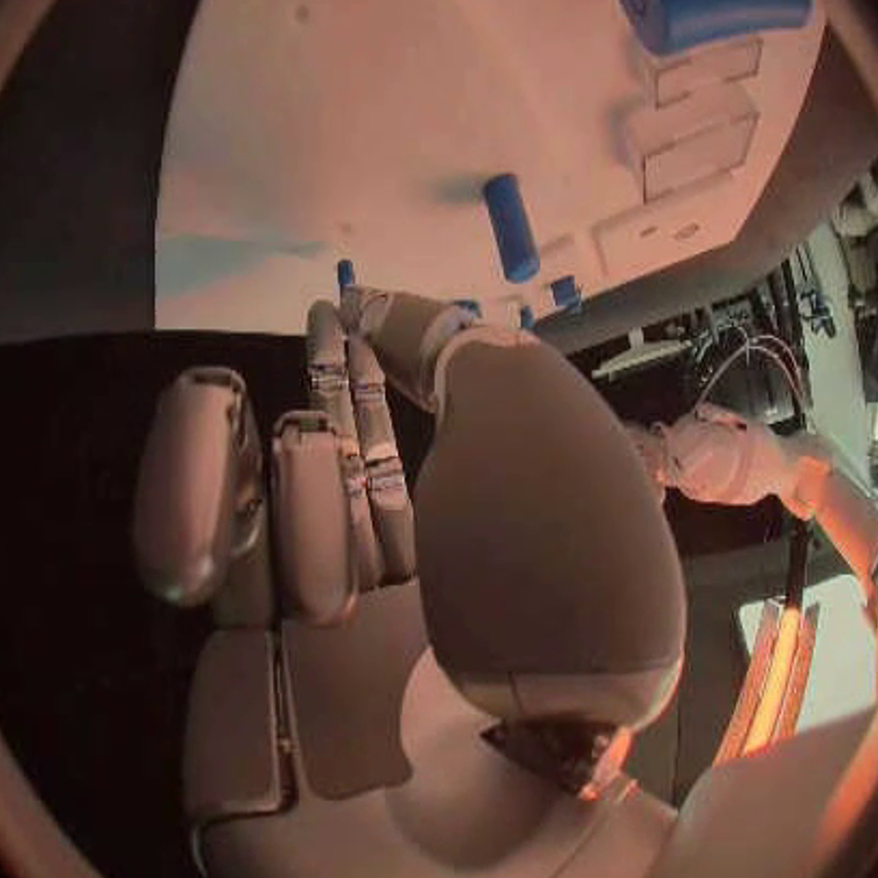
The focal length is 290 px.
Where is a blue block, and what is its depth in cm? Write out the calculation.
Position in the image: (513, 235)
Edge pixels: (498, 177), (525, 280)
Size in the image = √((525 - 498)² + (280 - 177)²) = 106 px
Actual size ≈ 4.2 cm
Distance from the camera = focal length × actual size / size in the image = 290 × 4.2 / 106 = 11.5 cm
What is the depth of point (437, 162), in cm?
10.8
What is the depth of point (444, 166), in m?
0.11
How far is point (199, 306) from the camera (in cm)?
14.6
